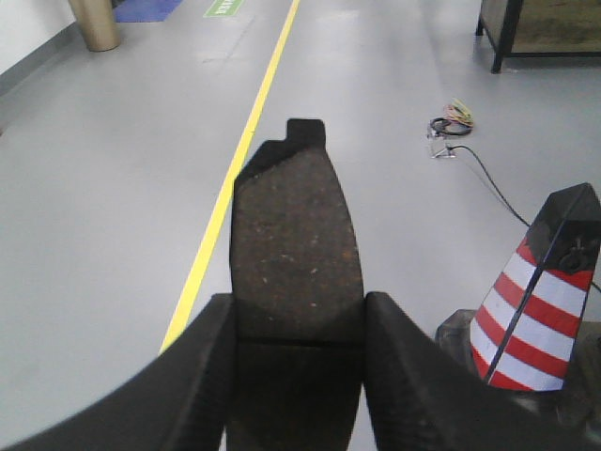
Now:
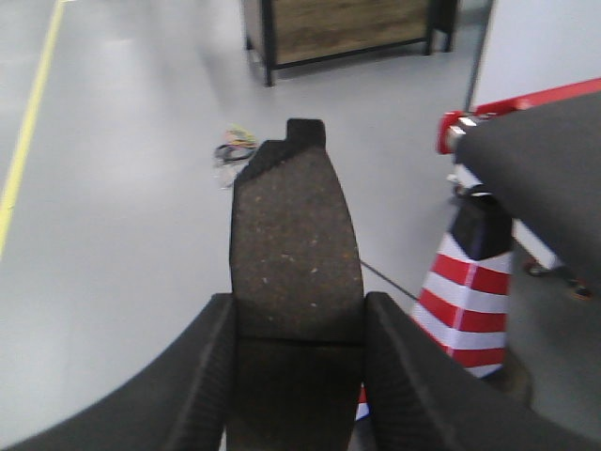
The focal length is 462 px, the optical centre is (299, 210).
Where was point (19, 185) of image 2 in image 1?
[259, 118]
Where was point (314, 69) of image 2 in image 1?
[547, 64]
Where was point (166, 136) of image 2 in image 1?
[385, 102]
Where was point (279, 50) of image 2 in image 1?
[517, 38]
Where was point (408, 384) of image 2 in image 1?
on the gripper
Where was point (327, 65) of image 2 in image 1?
[563, 62]
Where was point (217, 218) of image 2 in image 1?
[423, 182]
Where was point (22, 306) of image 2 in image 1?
hidden
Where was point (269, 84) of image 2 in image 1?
[496, 70]
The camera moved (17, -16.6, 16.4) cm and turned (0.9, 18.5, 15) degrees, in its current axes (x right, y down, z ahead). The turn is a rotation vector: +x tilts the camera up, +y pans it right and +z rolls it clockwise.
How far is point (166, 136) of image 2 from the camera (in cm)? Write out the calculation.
Same point in image 1: (385, 102)
Lens distortion: small
Without the rotation = (385, 102) rotated by (-0.9, -18.5, -15) degrees = (206, 110)
Parallax in x = 206 - 166 = 40 px
Pixels from centre = 206 - 299 = -93 px
Depth = (focal length · move right - pixels from centre · move ahead) / parallax = (462 · 17 - (-93) · 16.4) / 40 = (7854 - (-1525.2)) / 40 = 9379.2 / 40 = 234.5 cm
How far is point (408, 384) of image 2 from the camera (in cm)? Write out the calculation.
Same point in image 1: it moves with the camera, so can't triangulate
Depth ≈ 8.2 cm
